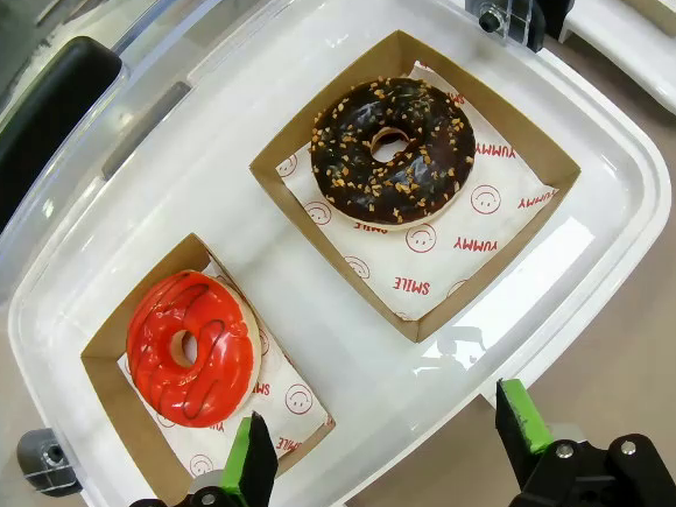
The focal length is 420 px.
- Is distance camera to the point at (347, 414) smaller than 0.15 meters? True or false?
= false
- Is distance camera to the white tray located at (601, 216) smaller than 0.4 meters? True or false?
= true
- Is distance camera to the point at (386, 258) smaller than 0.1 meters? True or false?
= false
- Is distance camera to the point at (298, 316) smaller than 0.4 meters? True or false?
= true
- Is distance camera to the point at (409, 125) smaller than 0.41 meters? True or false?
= true
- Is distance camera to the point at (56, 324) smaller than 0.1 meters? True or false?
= false
